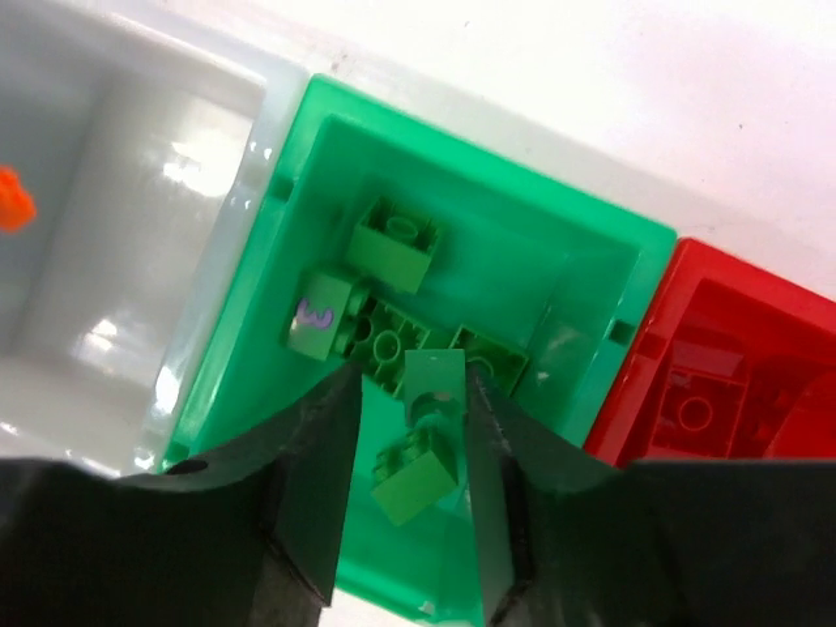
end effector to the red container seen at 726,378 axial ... 2.3 cm
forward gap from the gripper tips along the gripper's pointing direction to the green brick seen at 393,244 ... 6.3 cm
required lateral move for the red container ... right
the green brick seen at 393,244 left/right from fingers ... left 0.8 cm
